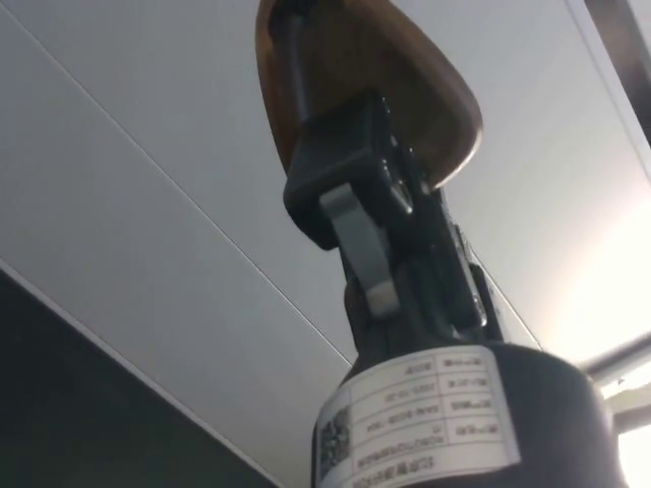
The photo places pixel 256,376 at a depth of 1.60 m.
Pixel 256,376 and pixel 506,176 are 0.79 m apart.
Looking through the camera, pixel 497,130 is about 1.21 m away.
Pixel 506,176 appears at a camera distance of 1.27 m.
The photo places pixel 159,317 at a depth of 1.46 m.
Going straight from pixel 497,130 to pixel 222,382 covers 0.92 m.
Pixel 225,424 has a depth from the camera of 1.69 m.
